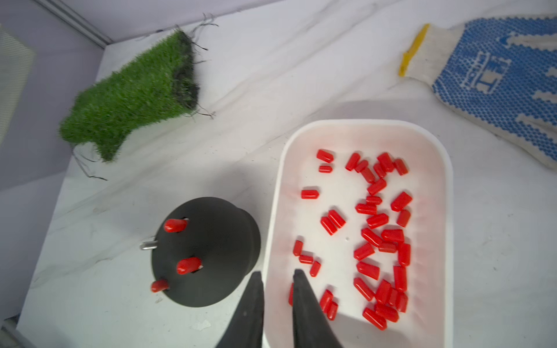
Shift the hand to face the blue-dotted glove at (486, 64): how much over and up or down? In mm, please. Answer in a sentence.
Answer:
The end effector points straight at the blue-dotted glove at (486, 64) after shifting 249 mm to the right and 89 mm up.
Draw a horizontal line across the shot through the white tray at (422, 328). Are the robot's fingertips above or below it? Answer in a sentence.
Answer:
In the shot, the robot's fingertips are above the white tray at (422, 328).
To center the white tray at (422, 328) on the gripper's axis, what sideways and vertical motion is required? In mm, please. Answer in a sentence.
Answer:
To aim the arm at the white tray at (422, 328), jog it 138 mm to the right and 119 mm down.
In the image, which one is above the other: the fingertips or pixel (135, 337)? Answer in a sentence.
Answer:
In the image, the fingertips are above pixel (135, 337).
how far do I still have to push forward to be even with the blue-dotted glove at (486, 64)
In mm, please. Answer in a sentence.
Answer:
The remaining forward travel before the fingers are even with the blue-dotted glove at (486, 64) is 199 mm.
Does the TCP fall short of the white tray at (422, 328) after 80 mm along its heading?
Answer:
no
